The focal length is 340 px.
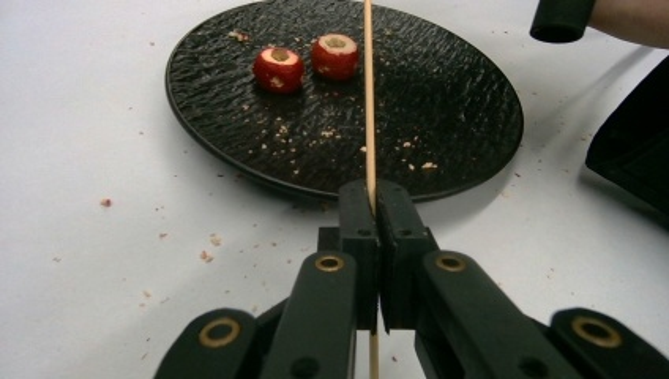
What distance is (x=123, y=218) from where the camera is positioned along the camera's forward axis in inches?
5.84

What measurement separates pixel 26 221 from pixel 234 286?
93mm

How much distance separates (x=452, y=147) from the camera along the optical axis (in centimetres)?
18.4

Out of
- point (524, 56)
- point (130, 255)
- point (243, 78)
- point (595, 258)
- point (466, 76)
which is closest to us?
point (130, 255)

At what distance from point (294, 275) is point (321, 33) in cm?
19.1

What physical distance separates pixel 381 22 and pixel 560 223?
19.4 centimetres

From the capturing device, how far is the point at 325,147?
0.177 m

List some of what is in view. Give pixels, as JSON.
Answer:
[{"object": "thin wooden skewer", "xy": [368, 101]}]

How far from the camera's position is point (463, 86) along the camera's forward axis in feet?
0.747

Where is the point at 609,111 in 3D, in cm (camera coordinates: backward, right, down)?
(-25.7, 20.8, -5.9)

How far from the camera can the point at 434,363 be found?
66 millimetres

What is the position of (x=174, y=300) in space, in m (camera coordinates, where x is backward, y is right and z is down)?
(-0.128, -0.061, 0.042)

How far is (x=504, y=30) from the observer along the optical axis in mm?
336

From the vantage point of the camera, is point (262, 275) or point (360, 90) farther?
point (360, 90)

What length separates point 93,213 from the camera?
14.8 cm

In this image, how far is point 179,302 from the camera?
12.8 cm

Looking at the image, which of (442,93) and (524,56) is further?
(524,56)

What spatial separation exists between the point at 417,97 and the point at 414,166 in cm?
7.3
